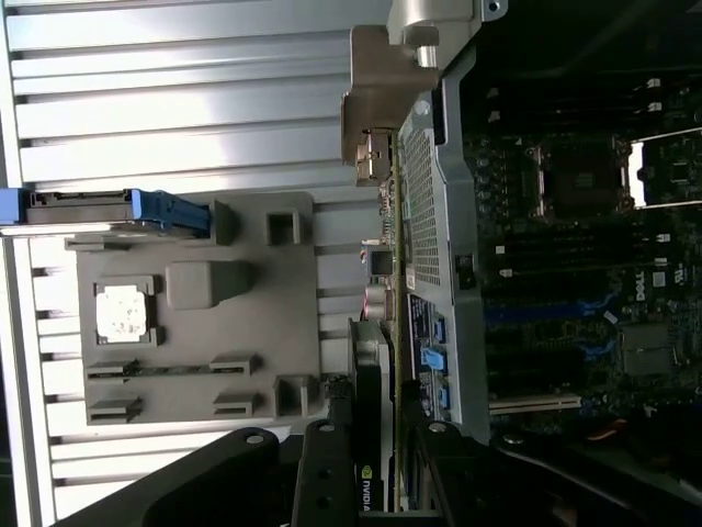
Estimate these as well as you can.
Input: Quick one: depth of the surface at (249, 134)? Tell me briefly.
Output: Approximately 15.7 inches.
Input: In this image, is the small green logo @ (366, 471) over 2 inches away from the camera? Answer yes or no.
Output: yes
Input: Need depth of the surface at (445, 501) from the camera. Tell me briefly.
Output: Approximately 3.0 inches.
